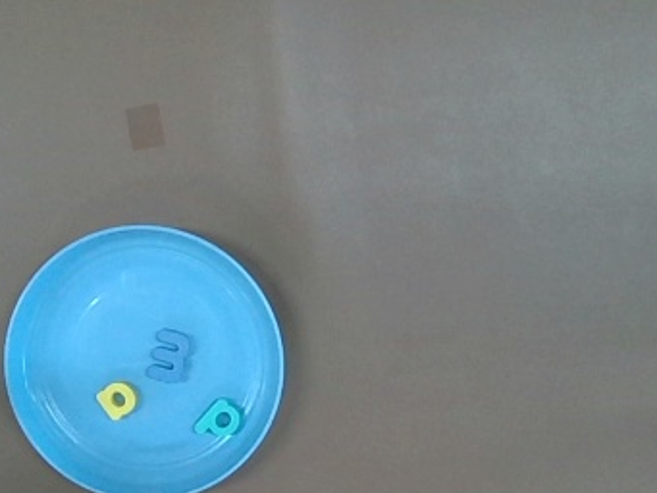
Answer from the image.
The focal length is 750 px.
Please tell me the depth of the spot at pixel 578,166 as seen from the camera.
Roughly 556 millimetres
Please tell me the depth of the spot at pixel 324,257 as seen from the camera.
Roughly 542 millimetres
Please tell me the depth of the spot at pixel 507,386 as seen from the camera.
Roughly 554 millimetres
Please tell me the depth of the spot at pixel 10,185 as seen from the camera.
Roughly 524 millimetres
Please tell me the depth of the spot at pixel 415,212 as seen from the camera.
Roughly 547 millimetres
